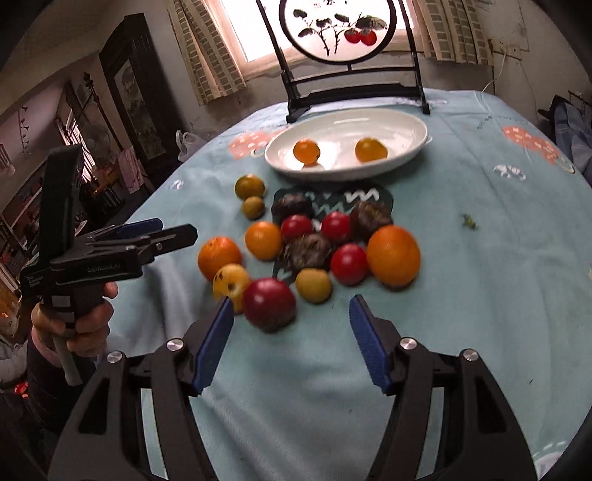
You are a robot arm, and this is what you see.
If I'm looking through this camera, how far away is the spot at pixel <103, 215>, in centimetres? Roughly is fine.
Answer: 262 cm.
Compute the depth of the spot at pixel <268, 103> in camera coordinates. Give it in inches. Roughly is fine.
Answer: Somewhere near 46 in.
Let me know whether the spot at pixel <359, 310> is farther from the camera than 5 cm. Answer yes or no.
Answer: yes
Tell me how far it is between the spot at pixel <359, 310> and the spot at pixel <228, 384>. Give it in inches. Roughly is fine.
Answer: 5 in
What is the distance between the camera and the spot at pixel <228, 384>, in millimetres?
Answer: The spot at pixel <228, 384> sits about 141 mm away.
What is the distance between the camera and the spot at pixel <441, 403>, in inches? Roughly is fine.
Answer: 3 in from the camera.
